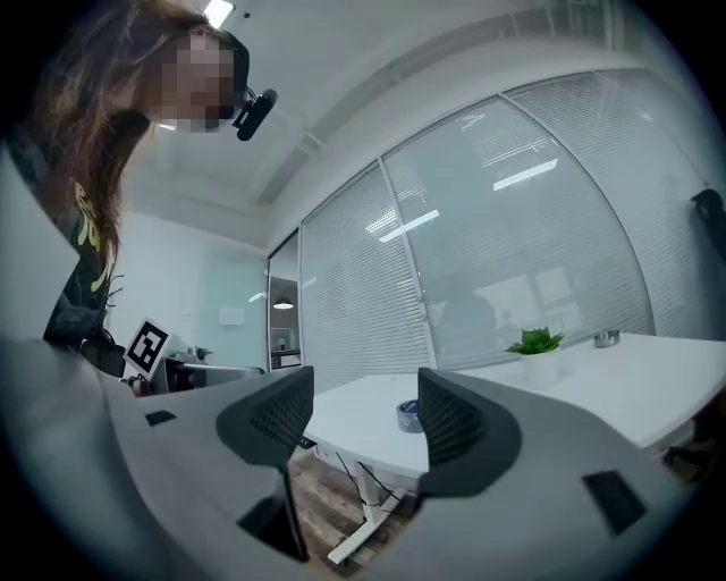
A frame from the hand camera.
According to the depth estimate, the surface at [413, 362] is 0.812 m from the camera.
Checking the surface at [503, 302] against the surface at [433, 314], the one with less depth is the surface at [503, 302].
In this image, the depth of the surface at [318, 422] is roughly 0.376 m.
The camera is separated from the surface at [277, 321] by 2.116 m.
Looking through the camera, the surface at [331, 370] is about 1.137 m away.
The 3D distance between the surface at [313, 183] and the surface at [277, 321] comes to 1.795 m.
